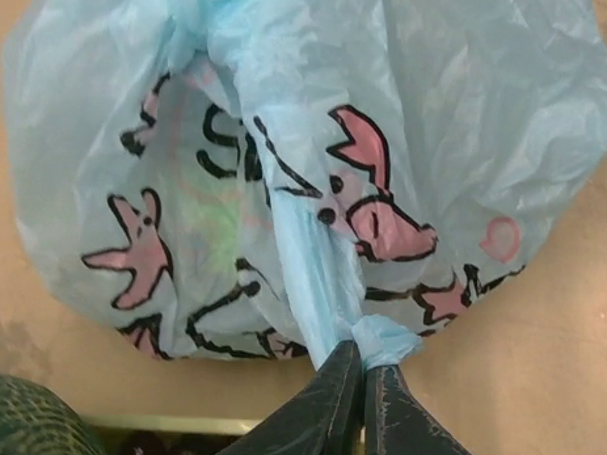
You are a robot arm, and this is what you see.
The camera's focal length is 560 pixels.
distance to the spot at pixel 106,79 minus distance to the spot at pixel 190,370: -12.0 cm
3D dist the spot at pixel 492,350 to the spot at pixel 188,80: 19.3 cm
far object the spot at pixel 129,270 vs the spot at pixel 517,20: the spot at pixel 129,270
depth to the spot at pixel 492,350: 28.1 cm
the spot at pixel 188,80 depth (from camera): 21.1 cm
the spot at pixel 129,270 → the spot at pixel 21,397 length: 6.2 cm
